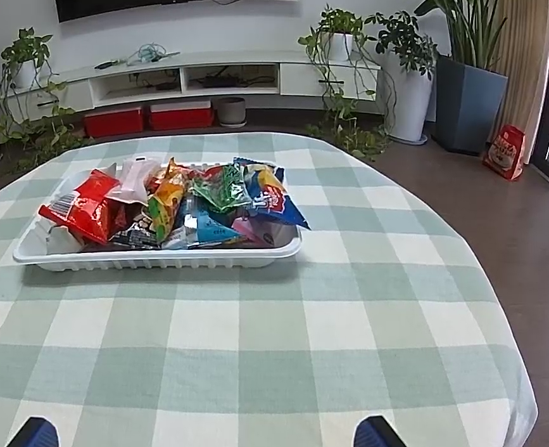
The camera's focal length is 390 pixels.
**Question:** Give me the depth of the spot at pixel (390, 38). A rough figure will do. Don't use digits.
**Answer:** Seven feet

**Question:** Give me the depth of the spot at pixel (279, 235). A rough figure will do. Don't use digits.
**Answer:** One foot

**Question:** Give me the depth of the spot at pixel (192, 68). A rough figure will do. Don't use digits.
**Answer:** Seven feet

**Question:** Give me the depth of the spot at pixel (70, 35). A rough figure will do. Don't use digits.
**Answer:** Six feet

**Question:** Give me the depth of the spot at pixel (321, 174). A rough figure will do. Don't use digits.
**Answer:** Two feet

